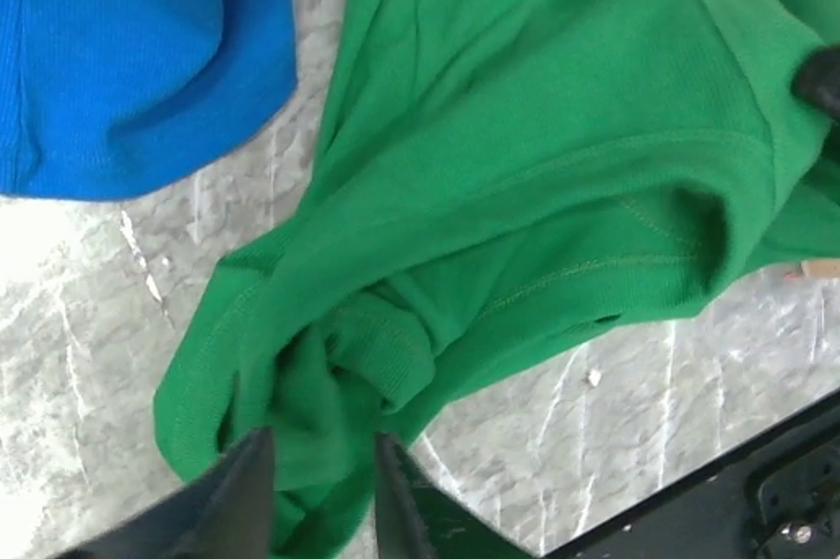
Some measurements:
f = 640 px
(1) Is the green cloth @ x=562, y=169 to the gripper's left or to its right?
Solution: right
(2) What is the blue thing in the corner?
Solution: It is a piece of ribbed blue fabric, perhaps a garment.
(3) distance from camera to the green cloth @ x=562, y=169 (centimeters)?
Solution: 21.0
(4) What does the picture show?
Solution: A gripper is over a crumpled green cloth on a grey, marbled surface, with a blue cloth at the top left.
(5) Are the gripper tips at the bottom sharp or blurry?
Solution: Blurry
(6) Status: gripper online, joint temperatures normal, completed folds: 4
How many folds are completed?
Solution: 4 folds
